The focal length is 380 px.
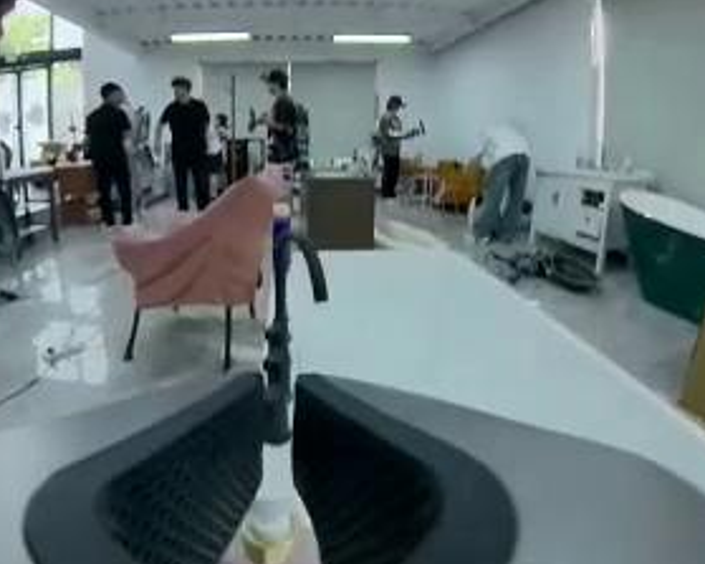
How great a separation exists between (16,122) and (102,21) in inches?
95.51

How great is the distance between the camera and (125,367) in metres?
1.57

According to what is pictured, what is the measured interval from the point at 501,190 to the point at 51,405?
395.6 centimetres

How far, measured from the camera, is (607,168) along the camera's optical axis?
10.935 feet

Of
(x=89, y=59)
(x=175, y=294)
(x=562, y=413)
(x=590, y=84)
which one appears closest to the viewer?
(x=562, y=413)

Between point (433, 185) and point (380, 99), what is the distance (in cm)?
149.7

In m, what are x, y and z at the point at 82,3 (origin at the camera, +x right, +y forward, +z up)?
(-3.258, 3.060, 3.256)

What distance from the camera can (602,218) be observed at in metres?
2.93

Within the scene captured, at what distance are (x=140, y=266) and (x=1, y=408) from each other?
831 millimetres

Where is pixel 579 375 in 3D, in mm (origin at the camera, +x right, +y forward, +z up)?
(511, 841, -226)

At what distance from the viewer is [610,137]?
10.600 ft

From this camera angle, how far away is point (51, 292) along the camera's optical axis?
2116 mm

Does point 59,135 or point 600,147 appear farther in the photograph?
point 59,135

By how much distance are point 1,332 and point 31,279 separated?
0.82 metres

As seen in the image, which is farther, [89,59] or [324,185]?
[89,59]

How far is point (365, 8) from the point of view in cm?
423.4

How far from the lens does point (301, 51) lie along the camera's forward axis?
459.4cm

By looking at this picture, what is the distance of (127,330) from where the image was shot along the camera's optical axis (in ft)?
6.12

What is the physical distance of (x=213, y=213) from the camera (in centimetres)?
144.1

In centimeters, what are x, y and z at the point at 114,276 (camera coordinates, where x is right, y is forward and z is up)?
(-171.0, 247.3, -3.1)

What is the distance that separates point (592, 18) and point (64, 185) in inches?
238.30

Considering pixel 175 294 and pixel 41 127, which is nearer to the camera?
pixel 175 294

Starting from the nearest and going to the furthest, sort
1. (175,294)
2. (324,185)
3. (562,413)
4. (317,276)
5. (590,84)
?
(317,276)
(562,413)
(175,294)
(324,185)
(590,84)
